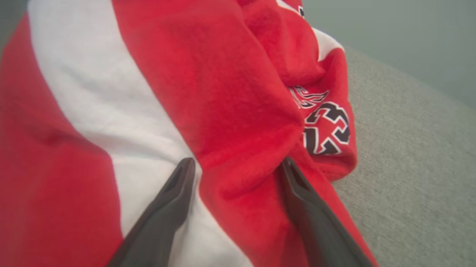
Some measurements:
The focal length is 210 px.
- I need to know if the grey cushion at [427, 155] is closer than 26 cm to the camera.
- yes
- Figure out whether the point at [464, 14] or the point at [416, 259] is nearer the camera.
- the point at [416, 259]
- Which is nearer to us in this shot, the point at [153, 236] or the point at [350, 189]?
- the point at [153, 236]
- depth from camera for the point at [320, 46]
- about 13.5 cm
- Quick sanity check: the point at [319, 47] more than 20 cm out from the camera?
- no
